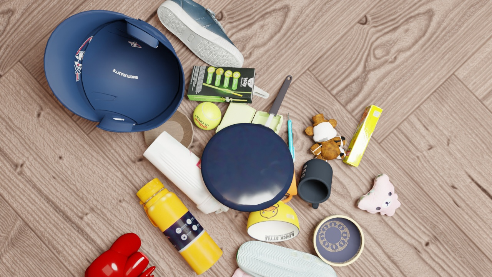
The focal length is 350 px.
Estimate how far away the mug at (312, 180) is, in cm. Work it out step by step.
Edge pixels: (314, 158), (314, 208)
Real span across the view ≈ 11.5 cm
Apparent span = 208 - 158 = 50 px
Depth = focal length · real span / apparent span = 350 · 11.5 / 50 = 80.5 cm
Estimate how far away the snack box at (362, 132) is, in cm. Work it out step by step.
Edge pixels: (375, 105), (349, 165)
Real span across the view ≈ 15.3 cm
Apparent span = √((375 - 349)² + (165 - 105)²) = 65 px
Depth = focal length · real span / apparent span = 350 · 15.3 / 65 = 82.4 cm
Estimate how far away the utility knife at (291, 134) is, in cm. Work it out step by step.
Edge pixels: (288, 114), (293, 160)
Real span across the view ≈ 11.3 cm
Apparent span = √((293 - 288)² + (160 - 114)²) = 46 px
Depth = focal length · real span / apparent span = 350 · 11.3 / 46 = 86.0 cm
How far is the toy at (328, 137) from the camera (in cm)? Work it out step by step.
Edge pixels: (322, 114), (322, 160)
Real span across the view ≈ 10.7 cm
Apparent span = 160 - 114 = 46 px
Depth = focal length · real span / apparent span = 350 · 10.7 / 46 = 81.4 cm
